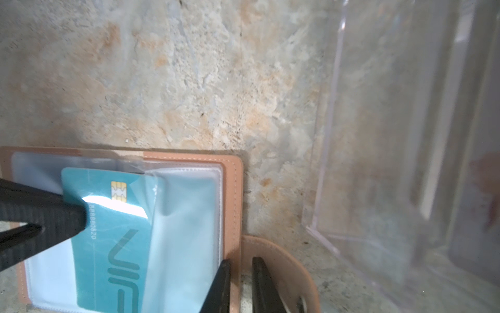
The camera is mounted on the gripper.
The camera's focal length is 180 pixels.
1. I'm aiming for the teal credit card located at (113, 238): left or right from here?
left
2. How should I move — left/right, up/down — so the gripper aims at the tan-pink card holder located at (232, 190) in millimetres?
left: 6 millimeters / up: 35 millimeters
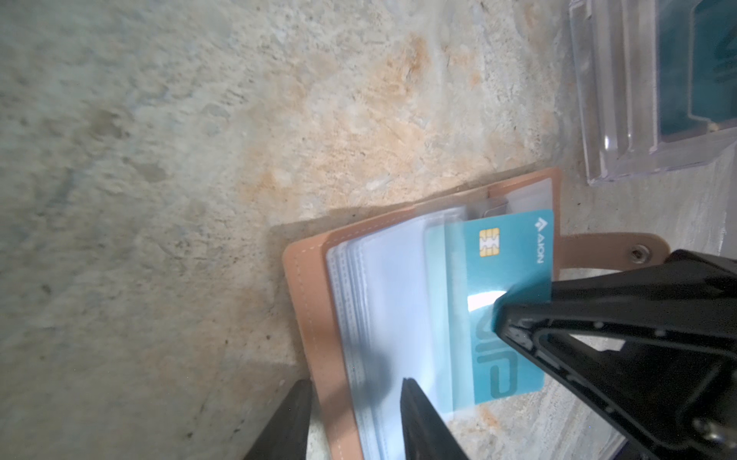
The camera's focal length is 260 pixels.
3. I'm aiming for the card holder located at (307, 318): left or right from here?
left
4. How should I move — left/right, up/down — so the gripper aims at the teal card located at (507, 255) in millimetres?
right: 63 millimeters / up: 34 millimeters
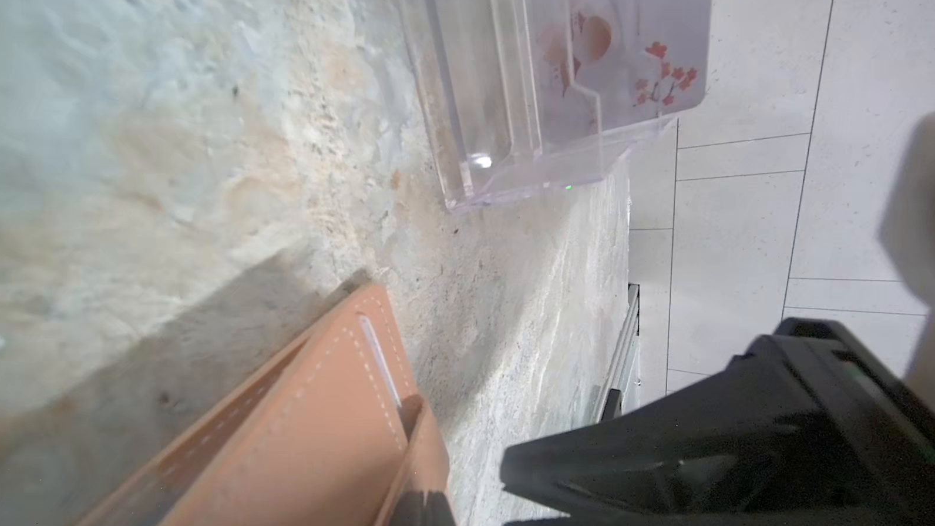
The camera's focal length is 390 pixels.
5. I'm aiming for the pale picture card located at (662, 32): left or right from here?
right
